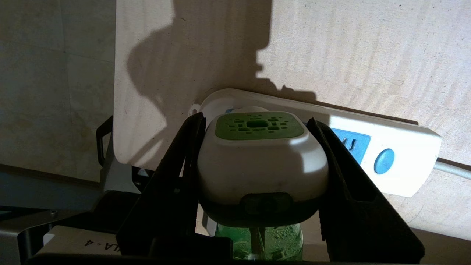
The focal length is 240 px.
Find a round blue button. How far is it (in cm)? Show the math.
Position in the image: (385, 159)
Edges: (378, 173), (390, 149)
Size in the image = √((390 − 378)² + (173 − 149)²) = 27 px
Real size ≈ 2.0 cm
Depth = focal length × real size ÷ size in the image = 240 × 2.0 ÷ 27 = 17.8 cm
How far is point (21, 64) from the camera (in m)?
1.049
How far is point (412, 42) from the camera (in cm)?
16.4
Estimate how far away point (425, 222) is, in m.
0.225
